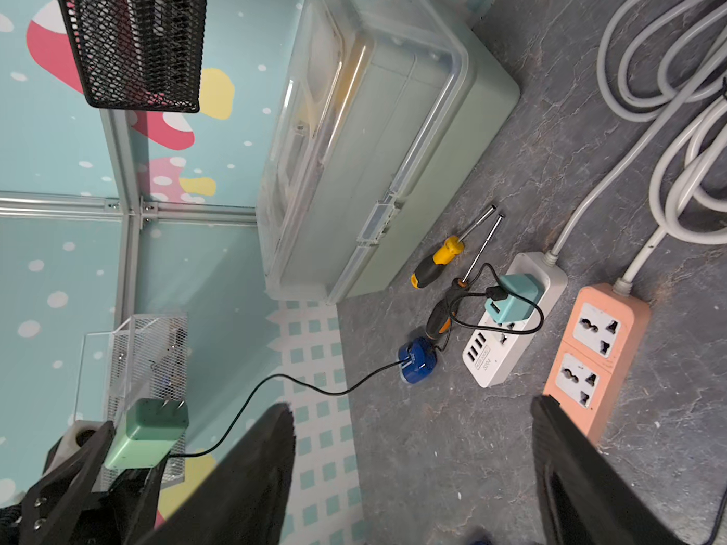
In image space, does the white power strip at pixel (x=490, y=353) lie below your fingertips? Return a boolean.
False.
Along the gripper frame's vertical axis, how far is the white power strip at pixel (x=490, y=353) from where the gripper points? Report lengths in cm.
Down: 20.8 centimetres.
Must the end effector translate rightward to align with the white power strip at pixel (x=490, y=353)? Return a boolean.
True
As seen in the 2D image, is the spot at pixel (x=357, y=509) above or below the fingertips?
Below.
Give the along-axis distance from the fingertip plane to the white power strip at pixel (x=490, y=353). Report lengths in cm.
24.3 centimetres.
